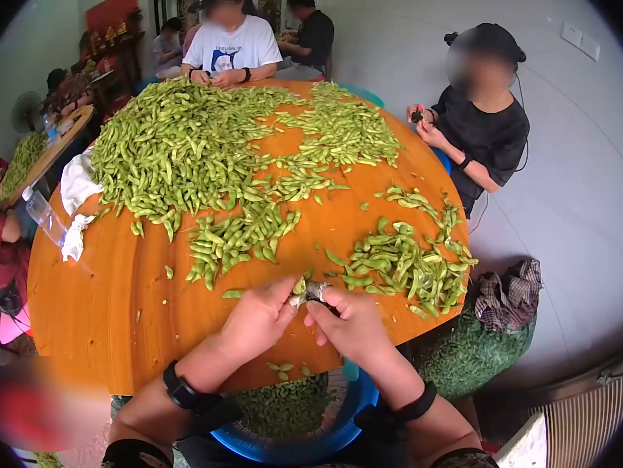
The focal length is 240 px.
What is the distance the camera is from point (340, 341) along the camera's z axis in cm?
24.3

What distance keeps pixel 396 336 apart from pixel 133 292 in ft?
1.473

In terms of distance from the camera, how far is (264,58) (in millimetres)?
908

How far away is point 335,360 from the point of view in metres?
0.311

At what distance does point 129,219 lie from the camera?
410 mm

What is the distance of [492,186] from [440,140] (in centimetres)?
26.2

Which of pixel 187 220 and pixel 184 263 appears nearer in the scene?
pixel 184 263

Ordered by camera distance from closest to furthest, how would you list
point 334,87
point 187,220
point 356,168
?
point 187,220, point 356,168, point 334,87

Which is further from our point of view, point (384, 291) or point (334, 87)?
point (334, 87)

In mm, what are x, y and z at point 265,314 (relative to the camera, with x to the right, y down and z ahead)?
(-52, 90, 256)

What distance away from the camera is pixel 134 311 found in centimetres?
30.3

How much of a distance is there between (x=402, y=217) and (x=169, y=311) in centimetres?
47.3

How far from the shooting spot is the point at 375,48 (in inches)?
78.64

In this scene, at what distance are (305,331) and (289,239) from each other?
0.164m

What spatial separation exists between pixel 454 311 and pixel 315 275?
0.267m

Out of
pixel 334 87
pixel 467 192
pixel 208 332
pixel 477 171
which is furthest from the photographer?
pixel 334 87

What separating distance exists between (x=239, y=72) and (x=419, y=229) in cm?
92.7

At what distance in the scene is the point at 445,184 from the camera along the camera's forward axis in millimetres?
580

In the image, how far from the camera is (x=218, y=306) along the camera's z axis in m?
0.340

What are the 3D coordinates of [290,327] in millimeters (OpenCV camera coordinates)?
(-30, 136, 330)

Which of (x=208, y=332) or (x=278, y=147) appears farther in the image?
(x=278, y=147)

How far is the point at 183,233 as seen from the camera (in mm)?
408

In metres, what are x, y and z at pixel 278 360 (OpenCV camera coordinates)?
(-0.045, 0.177, 0.300)
